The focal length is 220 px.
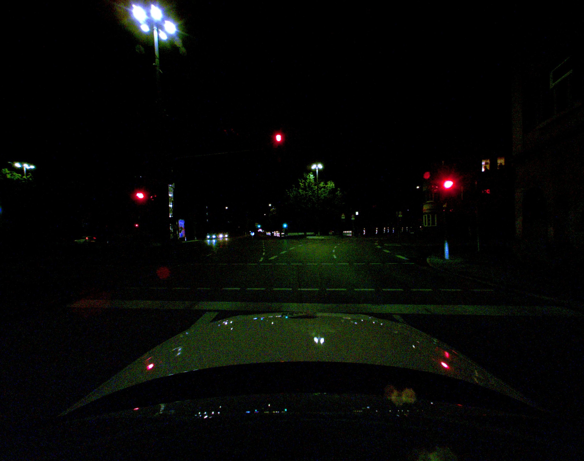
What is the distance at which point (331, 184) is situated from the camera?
42.2 metres

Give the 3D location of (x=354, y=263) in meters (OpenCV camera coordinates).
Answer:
(2.59, 1.49, 9.75)

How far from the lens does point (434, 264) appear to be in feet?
29.0

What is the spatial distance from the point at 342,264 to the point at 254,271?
3.83 metres

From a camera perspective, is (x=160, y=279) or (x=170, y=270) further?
(x=170, y=270)

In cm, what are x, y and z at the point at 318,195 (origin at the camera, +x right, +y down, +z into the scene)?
(381, -579, 3807)

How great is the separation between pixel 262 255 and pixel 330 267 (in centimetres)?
574

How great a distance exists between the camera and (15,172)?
94.7ft

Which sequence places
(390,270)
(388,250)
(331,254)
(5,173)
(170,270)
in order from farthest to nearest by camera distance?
(5,173) > (388,250) > (331,254) > (170,270) > (390,270)

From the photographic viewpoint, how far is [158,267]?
941 centimetres

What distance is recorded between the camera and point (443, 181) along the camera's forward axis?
27.4 metres

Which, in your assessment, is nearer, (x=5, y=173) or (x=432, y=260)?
(x=432, y=260)

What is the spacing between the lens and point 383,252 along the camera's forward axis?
43.4 ft

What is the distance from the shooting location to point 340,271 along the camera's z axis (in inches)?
315

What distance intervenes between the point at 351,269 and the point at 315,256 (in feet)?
14.4

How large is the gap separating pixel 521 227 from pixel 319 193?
35.4 metres

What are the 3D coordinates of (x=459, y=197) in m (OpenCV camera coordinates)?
(6.82, -1.31, 9.13)

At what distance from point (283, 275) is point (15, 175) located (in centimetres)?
4444

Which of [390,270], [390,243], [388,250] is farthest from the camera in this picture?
[390,243]

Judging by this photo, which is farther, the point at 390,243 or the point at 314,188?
the point at 314,188

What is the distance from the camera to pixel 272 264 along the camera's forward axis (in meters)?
9.76

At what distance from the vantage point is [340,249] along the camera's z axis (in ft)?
52.6

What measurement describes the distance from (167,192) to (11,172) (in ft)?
127
